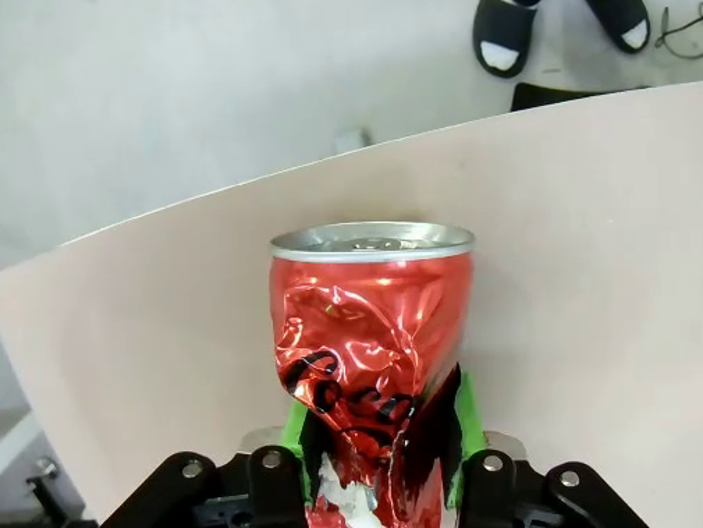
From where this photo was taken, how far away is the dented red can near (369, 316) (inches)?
4.6 in
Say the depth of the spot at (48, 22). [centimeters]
84.9 cm
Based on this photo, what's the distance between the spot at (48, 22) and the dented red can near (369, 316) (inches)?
43.8 in
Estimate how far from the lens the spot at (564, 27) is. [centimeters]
88.1 cm
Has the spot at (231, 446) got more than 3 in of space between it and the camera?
Yes
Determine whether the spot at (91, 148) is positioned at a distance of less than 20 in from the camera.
No
